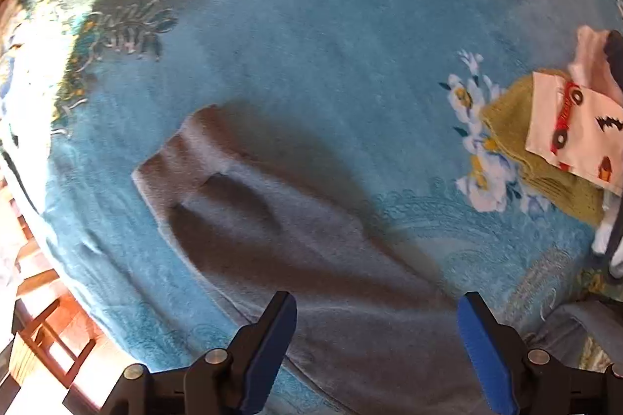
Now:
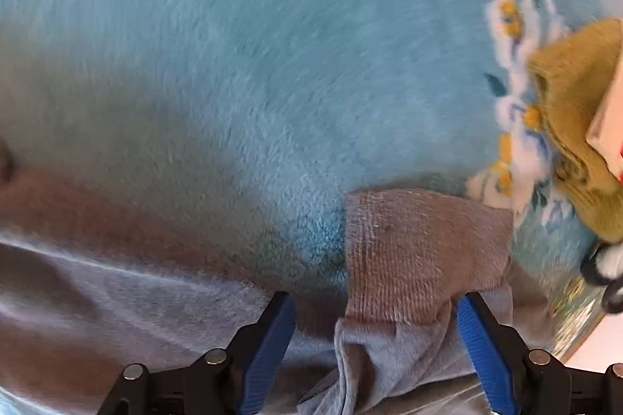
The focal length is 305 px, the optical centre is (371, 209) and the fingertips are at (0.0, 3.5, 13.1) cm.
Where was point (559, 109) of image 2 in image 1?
[503, 136]
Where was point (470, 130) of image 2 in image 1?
[451, 155]
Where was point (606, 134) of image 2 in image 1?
[535, 142]
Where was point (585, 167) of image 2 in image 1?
[526, 164]
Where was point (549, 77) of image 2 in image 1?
[488, 121]
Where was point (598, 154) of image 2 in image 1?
[536, 155]
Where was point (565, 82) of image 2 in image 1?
[499, 120]
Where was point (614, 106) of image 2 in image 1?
[536, 123]
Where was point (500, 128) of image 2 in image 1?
[469, 152]
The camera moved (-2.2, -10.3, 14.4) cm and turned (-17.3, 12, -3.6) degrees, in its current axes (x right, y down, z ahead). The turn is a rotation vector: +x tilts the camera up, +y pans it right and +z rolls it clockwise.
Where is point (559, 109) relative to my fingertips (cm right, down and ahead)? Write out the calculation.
In image 1: (503, 136)
Lens distortion: too large to triangulate
Estimated depth ~ 14.7 cm
Right of the camera ~ 11.0 cm
Down from the camera ~ -5.9 cm
Offset = (right, down, depth) - fingertips = (11.0, -5.9, 14.7) - (0.0, 3.5, 13.1) = (11.0, -9.4, 1.6) cm
Between the fingers? no
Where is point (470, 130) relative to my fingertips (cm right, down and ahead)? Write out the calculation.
In image 1: (451, 155)
Lens distortion: small
Corrected for the turn = (451, 155) rotated by (17.3, -12, 3.6) degrees = (396, 59)
Disparity in x = 396 - 470 = -74 px
Pixels from centre = 396 - 371 = 25 px
Depth = (focal length * move right - pixels from centre * move ahead) / disparity = (305 * (-2.2) - 25 * 14.4) / (-74) = (-671 - 360) / (-74) = -1031 / (-74) = 13.9 cm
Right of the camera ~ 4.8 cm
Down from the camera ~ -3.8 cm
Offset = (right, down, depth) - fingertips = (4.8, -3.8, 13.9) - (0.0, 3.5, 13.1) = (4.8, -7.3, 0.8) cm
Between the fingers? no
